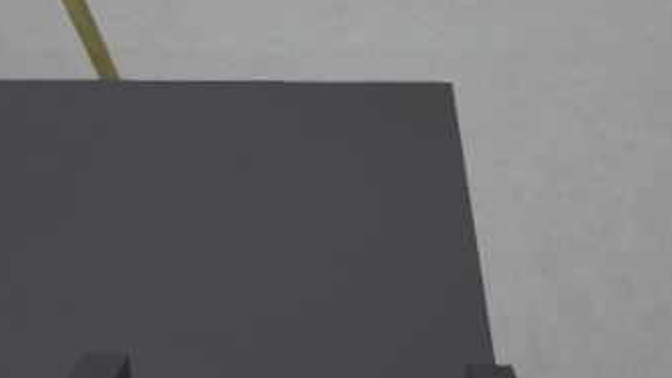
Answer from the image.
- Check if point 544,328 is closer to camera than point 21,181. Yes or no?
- no
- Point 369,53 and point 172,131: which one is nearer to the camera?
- point 172,131
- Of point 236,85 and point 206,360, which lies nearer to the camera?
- point 206,360
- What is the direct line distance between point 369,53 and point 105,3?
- about 119.8 cm
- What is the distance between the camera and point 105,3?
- about 220.0 cm
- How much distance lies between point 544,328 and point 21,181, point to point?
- about 118.2 cm
